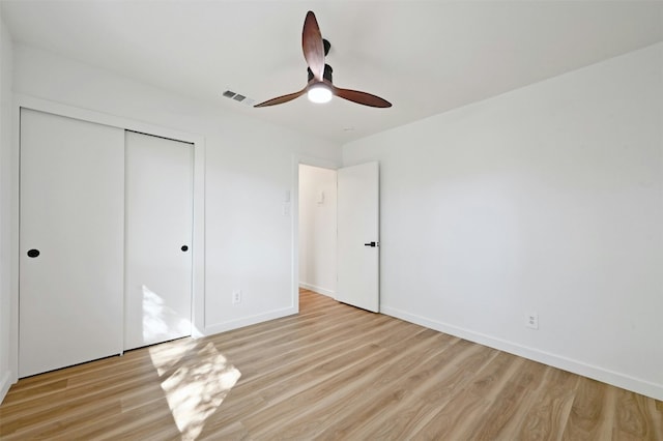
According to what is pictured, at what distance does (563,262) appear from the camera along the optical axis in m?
2.34

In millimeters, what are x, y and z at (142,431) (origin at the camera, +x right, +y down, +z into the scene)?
(-1085, 1210, 1580)

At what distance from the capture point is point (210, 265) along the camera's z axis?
2979mm

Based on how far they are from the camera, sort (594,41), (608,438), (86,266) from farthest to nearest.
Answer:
(86,266) > (594,41) > (608,438)

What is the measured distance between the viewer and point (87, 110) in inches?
90.0

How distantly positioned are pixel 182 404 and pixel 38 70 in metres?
2.68

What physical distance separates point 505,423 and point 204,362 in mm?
2257

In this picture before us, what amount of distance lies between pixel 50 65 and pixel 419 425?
3.68 meters

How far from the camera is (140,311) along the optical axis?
8.56 feet

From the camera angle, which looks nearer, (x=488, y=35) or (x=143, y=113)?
(x=488, y=35)

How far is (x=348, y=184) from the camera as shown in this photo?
4.11 meters

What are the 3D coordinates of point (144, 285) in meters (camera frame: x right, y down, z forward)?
(-1.79, 0.62, 2.63)

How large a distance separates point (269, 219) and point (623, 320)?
3.37 m

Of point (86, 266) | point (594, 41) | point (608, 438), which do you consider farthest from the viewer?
point (86, 266)

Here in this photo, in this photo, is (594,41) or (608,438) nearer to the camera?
(608,438)

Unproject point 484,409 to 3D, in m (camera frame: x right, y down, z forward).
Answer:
(1.00, 1.24, 1.81)

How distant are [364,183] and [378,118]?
0.92 m

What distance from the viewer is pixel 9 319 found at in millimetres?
1967

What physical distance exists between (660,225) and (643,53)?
1.25 meters

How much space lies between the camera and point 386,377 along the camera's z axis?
7.12ft

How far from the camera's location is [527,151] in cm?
254

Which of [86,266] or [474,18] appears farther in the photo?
[86,266]

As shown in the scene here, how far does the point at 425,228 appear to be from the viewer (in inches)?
131
